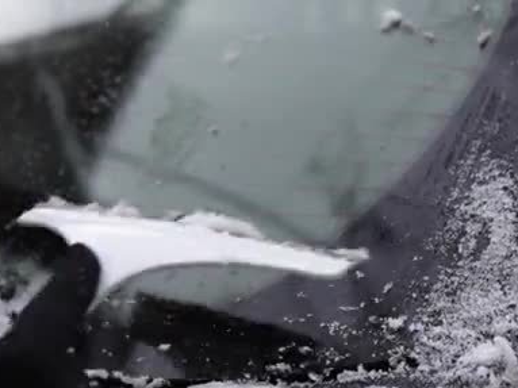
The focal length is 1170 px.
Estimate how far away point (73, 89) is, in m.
0.831
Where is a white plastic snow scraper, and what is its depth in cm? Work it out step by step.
Location: (177, 245)
Opposite edges: (18, 221), (361, 261)
Span in the image = √((361 − 18)² + (261 − 221)²) = 345 px
True span ≈ 24.0 cm
Depth = focal length × true span / span in the image = 1170 × 24.0 / 345 = 81.4 cm
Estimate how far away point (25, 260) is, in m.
0.853
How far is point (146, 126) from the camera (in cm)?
80.6
